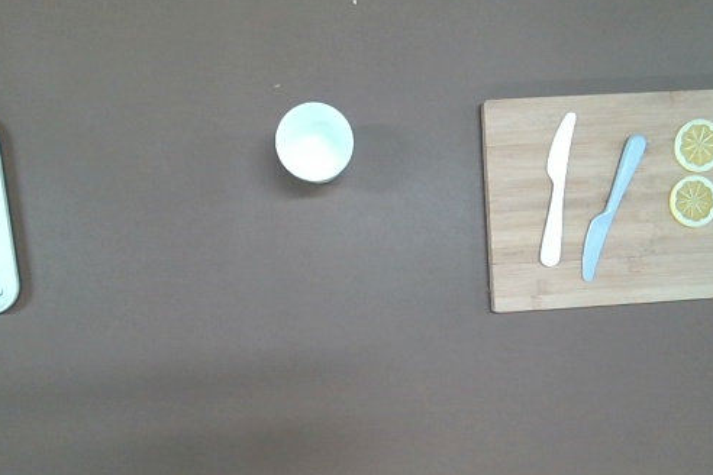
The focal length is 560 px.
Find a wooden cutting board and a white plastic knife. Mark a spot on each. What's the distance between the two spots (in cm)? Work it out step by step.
Wooden cutting board: at (655, 258), depth ≈ 64.8 cm
White plastic knife: at (558, 160), depth ≈ 63.1 cm
Gap in the image plane ≈ 16.1 cm
Depth gap = 64.8 − 63.1 = 1.7 cm
Total distance = √(gap in the image plane² + depth gap²) = √(16.1² + 1.7²) = 16.2 cm
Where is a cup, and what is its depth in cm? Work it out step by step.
Position in the image: (313, 131)
Opposite edges: (280, 125), (350, 160)
Apparent span = √((350 − 280)² + (160 − 125)²) = 78 px
Physical span ≈ 7.7 cm
Distance = focal length × physical span / apparent span = 560 × 7.7 / 78 = 55.3 cm
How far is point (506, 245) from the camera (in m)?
0.638
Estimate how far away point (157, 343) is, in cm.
64.0
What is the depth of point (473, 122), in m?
0.638
